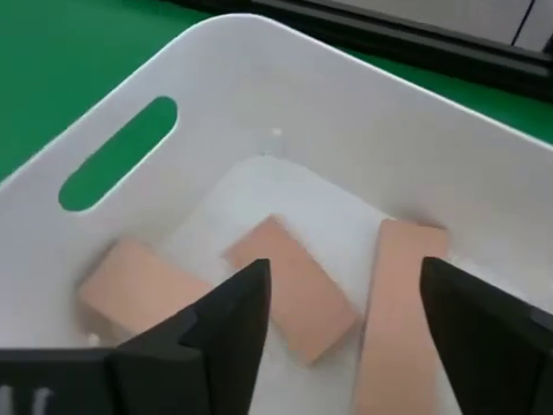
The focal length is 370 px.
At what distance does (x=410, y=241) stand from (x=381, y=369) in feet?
0.183

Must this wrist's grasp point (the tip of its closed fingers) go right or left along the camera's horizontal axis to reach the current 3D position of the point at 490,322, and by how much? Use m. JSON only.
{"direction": "right", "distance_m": 0.021}

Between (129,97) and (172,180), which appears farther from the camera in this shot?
(172,180)

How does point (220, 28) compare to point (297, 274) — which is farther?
point (297, 274)

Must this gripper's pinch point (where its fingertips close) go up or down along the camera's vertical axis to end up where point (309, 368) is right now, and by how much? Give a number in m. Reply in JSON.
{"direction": "down", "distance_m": 0.049}

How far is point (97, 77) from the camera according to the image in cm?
24.7

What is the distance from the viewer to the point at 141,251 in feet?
0.518

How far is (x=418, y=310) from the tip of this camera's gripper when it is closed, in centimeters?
6.7

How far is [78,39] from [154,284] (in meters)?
0.203

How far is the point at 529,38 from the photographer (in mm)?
227

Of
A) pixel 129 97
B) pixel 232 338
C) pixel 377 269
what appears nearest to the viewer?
pixel 232 338

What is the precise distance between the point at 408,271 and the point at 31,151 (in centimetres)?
21.7

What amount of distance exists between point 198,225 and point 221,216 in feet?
0.040

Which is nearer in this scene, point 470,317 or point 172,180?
point 470,317

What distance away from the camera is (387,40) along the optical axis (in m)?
0.227

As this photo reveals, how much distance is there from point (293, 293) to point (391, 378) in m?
0.053

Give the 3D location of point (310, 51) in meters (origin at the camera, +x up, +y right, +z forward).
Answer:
(0.055, 0.012, 0.131)

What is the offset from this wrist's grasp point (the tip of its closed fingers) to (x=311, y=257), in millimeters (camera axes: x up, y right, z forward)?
(-3, -4, 61)

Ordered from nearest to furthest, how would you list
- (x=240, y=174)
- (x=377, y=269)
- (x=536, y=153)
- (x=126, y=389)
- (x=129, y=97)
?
1. (x=126, y=389)
2. (x=536, y=153)
3. (x=129, y=97)
4. (x=377, y=269)
5. (x=240, y=174)

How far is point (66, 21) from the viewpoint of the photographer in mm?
274

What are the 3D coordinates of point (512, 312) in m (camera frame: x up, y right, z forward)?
(-0.020, 0.045, 0.067)

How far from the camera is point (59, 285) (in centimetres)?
14.4

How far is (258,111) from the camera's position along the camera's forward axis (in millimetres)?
178

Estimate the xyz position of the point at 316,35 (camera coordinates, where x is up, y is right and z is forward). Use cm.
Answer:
(11.5, 2.7, 24.7)

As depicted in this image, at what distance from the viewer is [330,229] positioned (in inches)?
7.13

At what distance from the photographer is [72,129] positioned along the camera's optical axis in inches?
5.08
